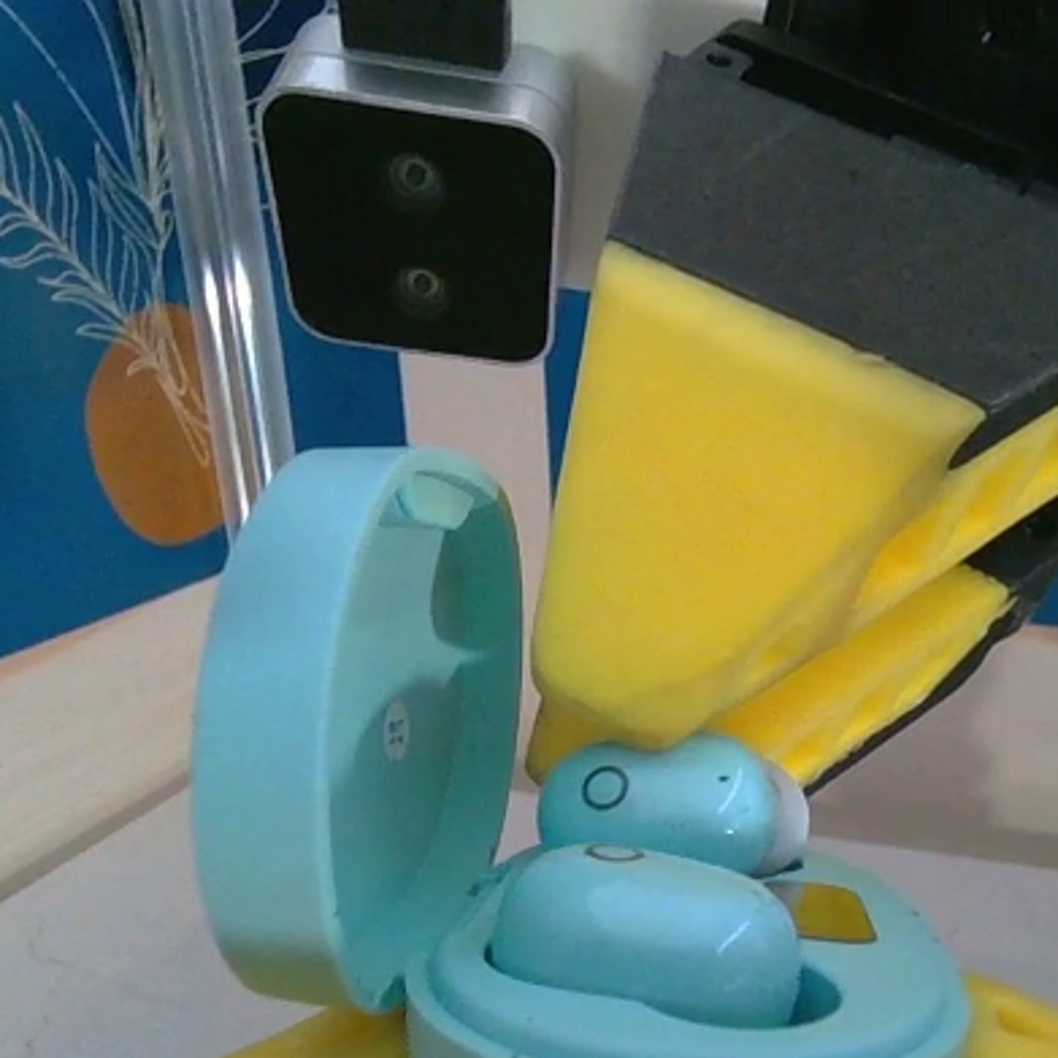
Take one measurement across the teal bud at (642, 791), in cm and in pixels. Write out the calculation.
True span ≈ 2.3 cm
Endpoints: (551, 778), (808, 816)
Apparent span = √((808 − 551)² + (816 − 778)²) = 260 px
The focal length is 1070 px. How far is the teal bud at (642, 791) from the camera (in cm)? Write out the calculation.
Distance = focal length × true span / apparent span = 1070 × 2.3 / 260 = 9.5 cm
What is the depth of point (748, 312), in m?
0.085
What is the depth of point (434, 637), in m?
0.088
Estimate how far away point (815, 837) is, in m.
0.674
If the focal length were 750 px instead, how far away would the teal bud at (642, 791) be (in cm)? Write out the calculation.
Distance = focal length × true span / apparent span = 750 × 2.3 / 260 = 6.6 cm
